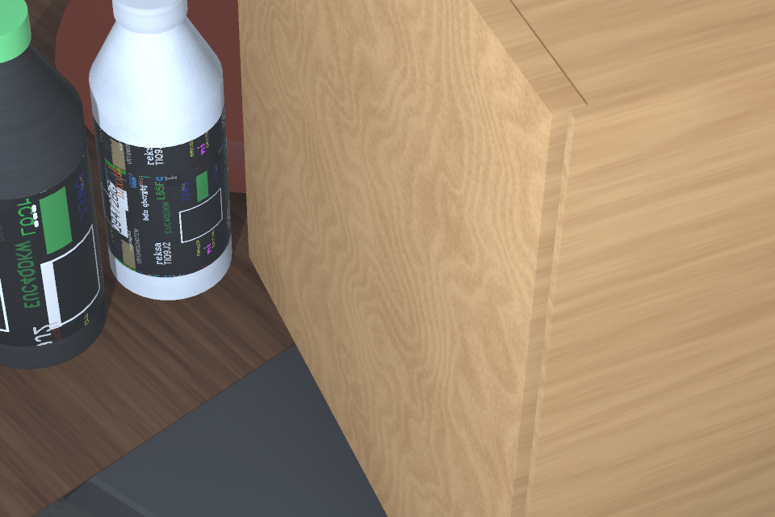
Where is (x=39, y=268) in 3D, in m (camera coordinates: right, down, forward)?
(-0.143, 0.004, 0.850)

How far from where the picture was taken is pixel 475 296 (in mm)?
662

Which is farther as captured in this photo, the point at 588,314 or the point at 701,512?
the point at 701,512

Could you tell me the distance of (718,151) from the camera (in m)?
0.60

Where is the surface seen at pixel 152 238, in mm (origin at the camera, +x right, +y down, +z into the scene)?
(-101, -9, 893)

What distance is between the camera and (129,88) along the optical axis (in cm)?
84.0

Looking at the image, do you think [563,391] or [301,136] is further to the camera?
[301,136]

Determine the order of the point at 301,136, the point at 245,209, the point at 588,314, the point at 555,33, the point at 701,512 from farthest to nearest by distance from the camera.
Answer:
the point at 245,209 → the point at 301,136 → the point at 701,512 → the point at 588,314 → the point at 555,33

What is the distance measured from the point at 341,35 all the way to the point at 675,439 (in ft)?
0.59

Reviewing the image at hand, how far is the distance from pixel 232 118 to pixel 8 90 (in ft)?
0.70

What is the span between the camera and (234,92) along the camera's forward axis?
3.320 ft

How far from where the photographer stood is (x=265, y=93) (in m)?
0.83

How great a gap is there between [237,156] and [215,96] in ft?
0.39

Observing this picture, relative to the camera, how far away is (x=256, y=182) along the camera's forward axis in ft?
2.92

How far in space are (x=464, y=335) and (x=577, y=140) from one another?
0.437ft

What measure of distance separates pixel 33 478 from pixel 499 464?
0.25 meters

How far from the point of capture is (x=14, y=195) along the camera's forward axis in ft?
2.68

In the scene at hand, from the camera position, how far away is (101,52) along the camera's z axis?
85.2 cm

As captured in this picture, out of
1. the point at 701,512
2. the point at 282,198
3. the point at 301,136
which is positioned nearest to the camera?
the point at 701,512

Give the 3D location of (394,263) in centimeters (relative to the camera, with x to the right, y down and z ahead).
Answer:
(0.2, 0.2, 73.5)

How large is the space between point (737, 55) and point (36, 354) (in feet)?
1.33

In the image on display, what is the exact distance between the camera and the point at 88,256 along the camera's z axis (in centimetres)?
86.9

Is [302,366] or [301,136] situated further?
[302,366]
